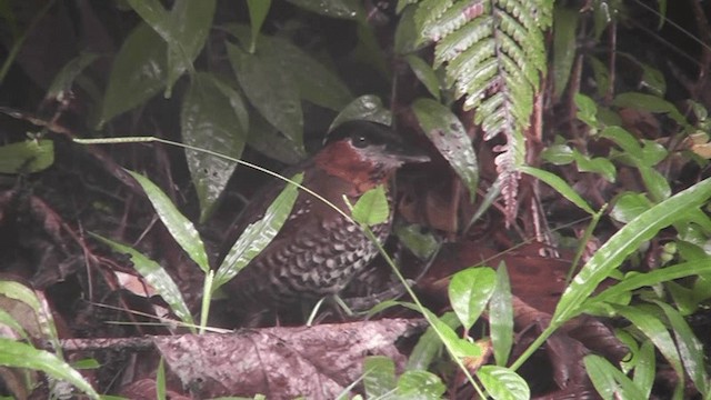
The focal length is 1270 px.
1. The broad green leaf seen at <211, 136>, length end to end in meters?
~0.082 m
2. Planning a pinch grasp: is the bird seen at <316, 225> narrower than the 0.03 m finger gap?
nope
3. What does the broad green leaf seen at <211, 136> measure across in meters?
~0.036 m
